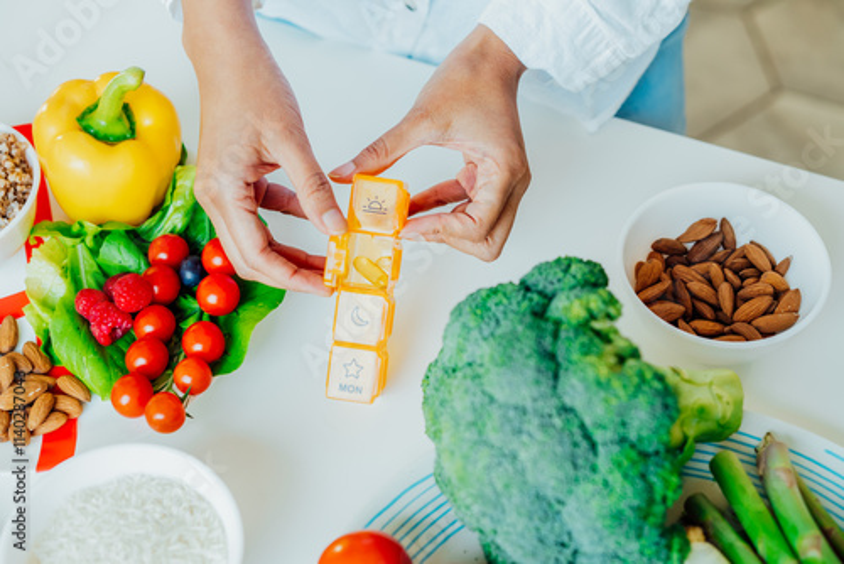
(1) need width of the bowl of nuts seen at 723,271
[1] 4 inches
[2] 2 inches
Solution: 1
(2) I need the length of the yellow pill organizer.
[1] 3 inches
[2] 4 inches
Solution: 2
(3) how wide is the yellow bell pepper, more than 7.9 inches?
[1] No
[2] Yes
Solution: 1
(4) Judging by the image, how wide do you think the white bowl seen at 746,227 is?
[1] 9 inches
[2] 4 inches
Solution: 2
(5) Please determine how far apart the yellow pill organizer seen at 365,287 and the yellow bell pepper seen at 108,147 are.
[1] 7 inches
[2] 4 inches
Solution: 1
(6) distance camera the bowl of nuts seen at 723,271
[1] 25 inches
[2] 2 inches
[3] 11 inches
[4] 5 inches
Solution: 1
